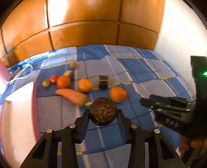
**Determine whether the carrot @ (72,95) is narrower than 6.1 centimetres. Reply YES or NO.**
YES

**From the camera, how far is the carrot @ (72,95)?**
6.9 inches

